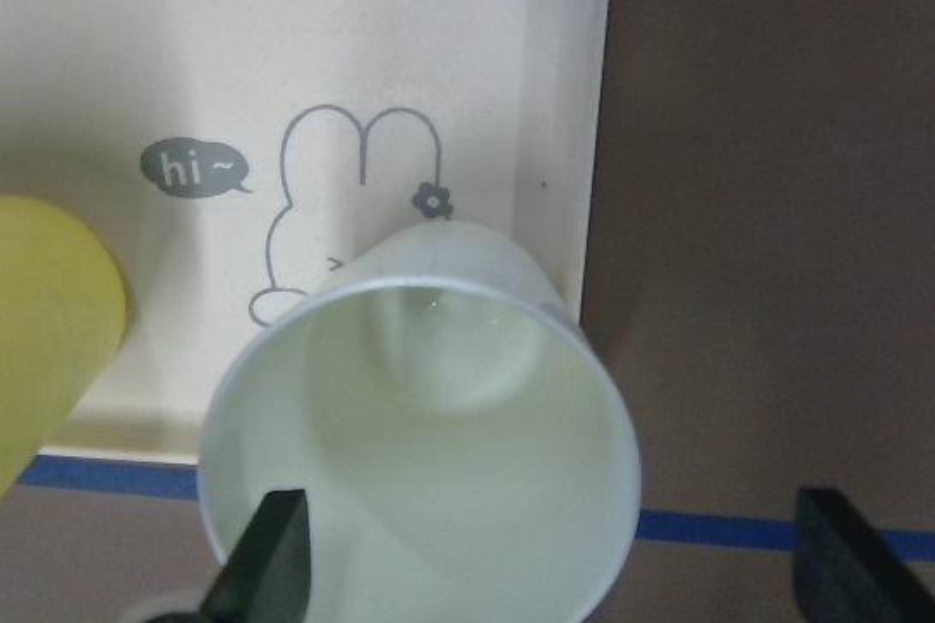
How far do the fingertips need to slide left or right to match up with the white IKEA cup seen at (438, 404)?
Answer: left by 30 millimeters
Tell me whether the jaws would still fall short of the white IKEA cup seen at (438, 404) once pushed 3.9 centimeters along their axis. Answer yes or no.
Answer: yes
